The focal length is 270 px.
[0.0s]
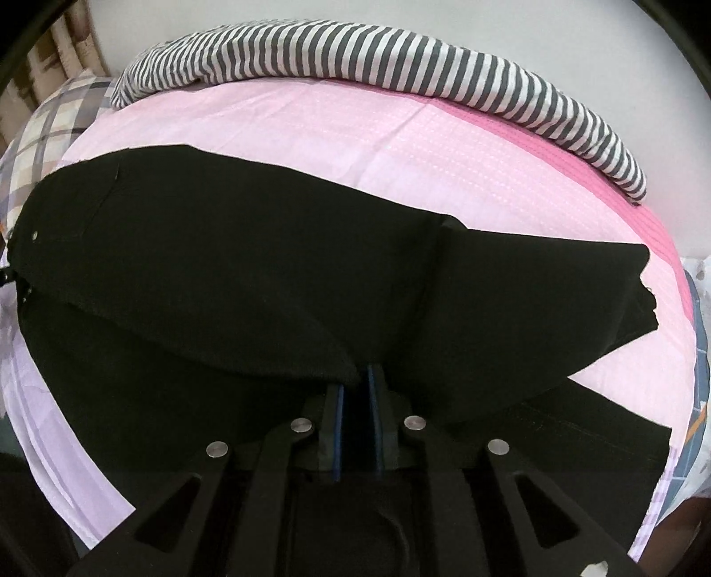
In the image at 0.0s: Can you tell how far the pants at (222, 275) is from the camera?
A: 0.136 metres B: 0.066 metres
A: 0.136 metres
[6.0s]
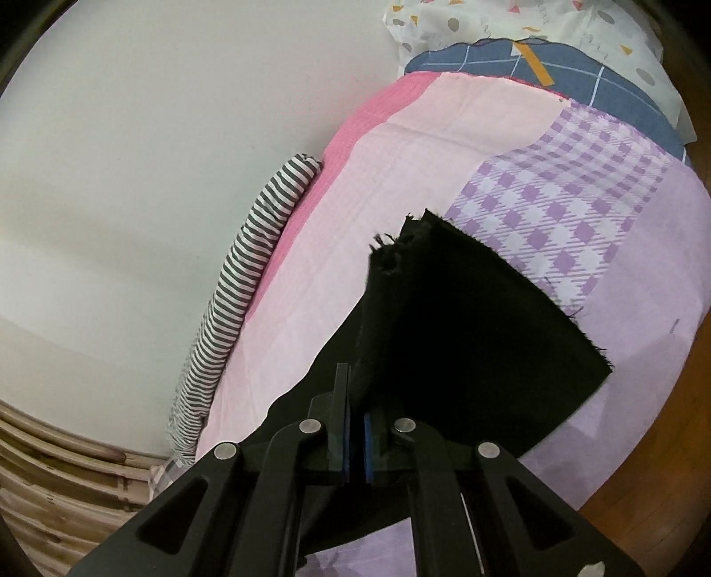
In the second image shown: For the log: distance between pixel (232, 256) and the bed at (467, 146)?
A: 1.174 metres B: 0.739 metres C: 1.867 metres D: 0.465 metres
D: 0.465 metres
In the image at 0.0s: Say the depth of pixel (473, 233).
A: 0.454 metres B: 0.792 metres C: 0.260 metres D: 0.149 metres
D: 0.149 metres
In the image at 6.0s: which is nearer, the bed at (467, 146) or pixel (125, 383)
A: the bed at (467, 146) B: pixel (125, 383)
A: the bed at (467, 146)
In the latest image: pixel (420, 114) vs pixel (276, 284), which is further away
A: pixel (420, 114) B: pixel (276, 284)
B: pixel (276, 284)
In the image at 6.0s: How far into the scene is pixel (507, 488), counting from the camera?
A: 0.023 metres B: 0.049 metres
B: 0.049 metres
